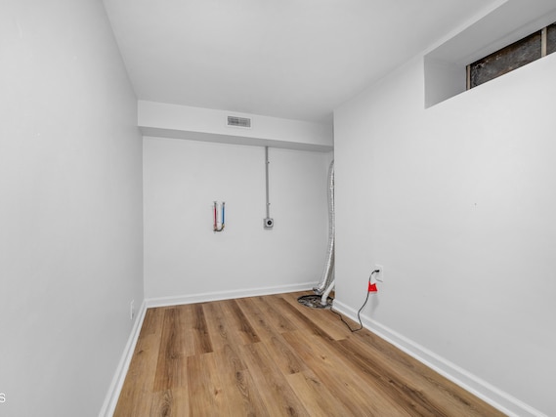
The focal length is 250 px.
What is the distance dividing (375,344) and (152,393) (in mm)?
1767

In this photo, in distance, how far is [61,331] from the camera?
2.79 feet

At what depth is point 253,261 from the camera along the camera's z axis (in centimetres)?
350

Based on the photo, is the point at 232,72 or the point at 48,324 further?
the point at 232,72

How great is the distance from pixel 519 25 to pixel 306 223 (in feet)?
9.14

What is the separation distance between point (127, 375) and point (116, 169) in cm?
145

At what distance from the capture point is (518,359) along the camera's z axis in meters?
1.47

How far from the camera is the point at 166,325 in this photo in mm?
2518

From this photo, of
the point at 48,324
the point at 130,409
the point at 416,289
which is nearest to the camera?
the point at 48,324

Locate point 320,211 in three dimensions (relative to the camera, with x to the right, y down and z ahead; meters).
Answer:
(0.63, 0.04, 3.90)

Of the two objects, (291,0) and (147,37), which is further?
(147,37)

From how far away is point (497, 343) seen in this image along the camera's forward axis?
5.12 ft

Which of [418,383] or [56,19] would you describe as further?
[418,383]

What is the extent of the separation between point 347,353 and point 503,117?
6.43 ft

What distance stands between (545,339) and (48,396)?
86.7 inches

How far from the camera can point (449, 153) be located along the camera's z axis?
1830 millimetres

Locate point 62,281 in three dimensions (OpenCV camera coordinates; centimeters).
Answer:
(-78, 26, 87)

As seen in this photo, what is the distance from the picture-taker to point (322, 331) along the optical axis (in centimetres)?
244

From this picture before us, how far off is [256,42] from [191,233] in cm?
230

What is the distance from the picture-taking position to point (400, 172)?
2.21m

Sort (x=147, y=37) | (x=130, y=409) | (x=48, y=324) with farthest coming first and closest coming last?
(x=147, y=37) → (x=130, y=409) → (x=48, y=324)

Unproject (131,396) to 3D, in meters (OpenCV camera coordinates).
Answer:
(-0.92, 1.18, 1.54)

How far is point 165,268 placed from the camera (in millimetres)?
3085
